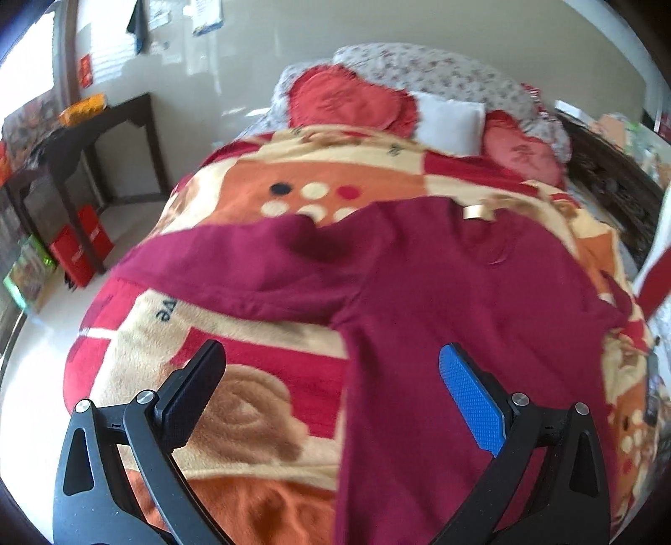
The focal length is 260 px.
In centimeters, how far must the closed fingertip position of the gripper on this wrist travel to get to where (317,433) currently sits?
11.4

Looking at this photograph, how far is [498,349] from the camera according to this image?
0.225 m

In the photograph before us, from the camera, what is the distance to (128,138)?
1.187 meters

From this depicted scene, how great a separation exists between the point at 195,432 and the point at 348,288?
0.206 metres

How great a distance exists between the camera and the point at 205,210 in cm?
38.9

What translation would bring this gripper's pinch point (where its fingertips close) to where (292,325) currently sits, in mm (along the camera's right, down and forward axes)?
(-39, 18, 127)

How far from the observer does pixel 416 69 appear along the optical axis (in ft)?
2.306

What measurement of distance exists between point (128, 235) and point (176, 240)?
4.859 ft

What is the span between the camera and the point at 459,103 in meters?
0.710

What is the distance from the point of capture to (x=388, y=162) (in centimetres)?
41.9

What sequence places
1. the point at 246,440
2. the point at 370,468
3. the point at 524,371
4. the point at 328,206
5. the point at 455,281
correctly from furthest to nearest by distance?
the point at 328,206
the point at 455,281
the point at 524,371
the point at 246,440
the point at 370,468

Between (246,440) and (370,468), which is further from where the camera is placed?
(246,440)

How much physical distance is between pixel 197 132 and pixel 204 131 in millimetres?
55

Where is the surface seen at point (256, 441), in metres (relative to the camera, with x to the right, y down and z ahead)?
(-0.063, 0.140, 0.176)

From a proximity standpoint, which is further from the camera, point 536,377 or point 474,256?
point 474,256

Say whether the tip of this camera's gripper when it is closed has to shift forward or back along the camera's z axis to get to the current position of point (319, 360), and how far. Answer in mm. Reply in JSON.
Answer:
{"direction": "forward", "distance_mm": 103}

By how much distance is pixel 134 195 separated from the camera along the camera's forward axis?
1555 mm

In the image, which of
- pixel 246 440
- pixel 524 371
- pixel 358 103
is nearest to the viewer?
pixel 246 440

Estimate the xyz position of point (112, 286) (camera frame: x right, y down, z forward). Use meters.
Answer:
(-0.322, 0.019, 0.278)

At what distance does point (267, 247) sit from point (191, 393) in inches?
8.33

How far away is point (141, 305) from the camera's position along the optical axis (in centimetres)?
23.7

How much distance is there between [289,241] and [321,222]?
0.300 ft

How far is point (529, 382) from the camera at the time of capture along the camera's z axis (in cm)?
18.9

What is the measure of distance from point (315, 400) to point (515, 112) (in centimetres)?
120.9

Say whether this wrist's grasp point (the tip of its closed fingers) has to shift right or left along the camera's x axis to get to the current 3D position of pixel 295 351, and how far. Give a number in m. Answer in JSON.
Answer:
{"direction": "left", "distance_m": 0.035}

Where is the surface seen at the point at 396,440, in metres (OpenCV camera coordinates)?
(0.053, 0.135, 0.172)

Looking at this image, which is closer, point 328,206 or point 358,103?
point 328,206
